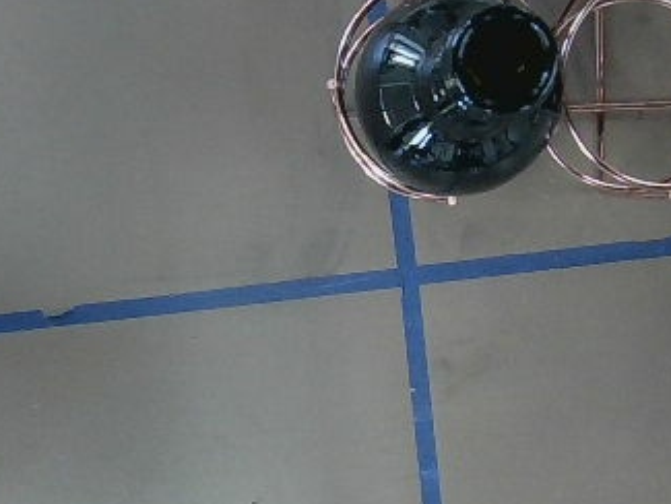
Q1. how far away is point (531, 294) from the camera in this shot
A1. 19.1 inches

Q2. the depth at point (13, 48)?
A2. 19.2 inches

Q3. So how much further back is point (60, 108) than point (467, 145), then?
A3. 7.1 inches

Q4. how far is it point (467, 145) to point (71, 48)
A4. 10.2 inches

